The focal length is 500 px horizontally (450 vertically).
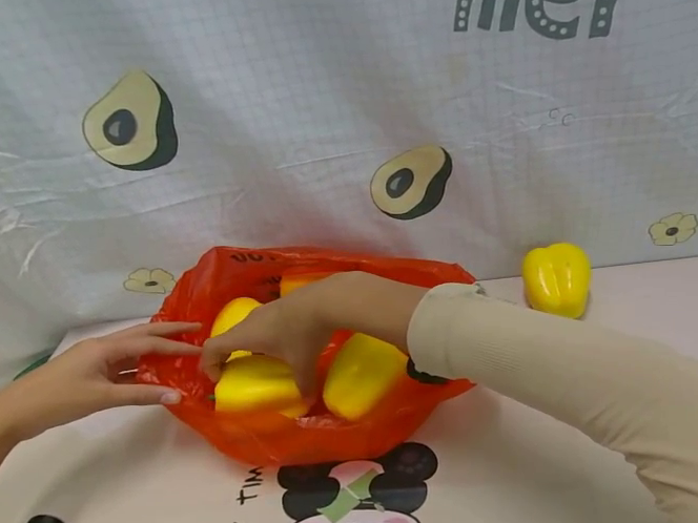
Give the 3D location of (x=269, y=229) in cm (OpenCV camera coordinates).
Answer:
(-8.9, -4.0, 58.5)

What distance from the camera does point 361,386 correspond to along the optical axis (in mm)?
448

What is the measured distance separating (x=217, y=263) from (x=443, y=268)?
22.1 cm

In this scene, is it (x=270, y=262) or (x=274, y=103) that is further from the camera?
(x=270, y=262)

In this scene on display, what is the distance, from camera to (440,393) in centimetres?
38.5

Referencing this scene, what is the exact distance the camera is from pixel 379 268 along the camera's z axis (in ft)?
1.55

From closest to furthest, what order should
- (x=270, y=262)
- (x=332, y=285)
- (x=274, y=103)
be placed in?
1. (x=332, y=285)
2. (x=274, y=103)
3. (x=270, y=262)

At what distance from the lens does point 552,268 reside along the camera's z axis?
510mm

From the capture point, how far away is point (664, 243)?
1.814 ft

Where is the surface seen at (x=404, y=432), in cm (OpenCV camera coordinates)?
(4.6, 15.9, 41.2)

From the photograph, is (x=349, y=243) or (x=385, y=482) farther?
(x=349, y=243)

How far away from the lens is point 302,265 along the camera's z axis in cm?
55.7

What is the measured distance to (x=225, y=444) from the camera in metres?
0.44

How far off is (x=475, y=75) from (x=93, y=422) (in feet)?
1.70

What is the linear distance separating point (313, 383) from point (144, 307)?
30.7 centimetres

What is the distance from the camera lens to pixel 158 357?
466mm

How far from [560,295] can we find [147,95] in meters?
0.45

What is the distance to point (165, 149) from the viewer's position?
1.706ft

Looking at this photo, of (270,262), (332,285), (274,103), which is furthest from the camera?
(270,262)

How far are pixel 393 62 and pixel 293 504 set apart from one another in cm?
42.3

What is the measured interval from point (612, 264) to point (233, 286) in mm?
442

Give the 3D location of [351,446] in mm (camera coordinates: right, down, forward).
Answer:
(2, 166, 401)
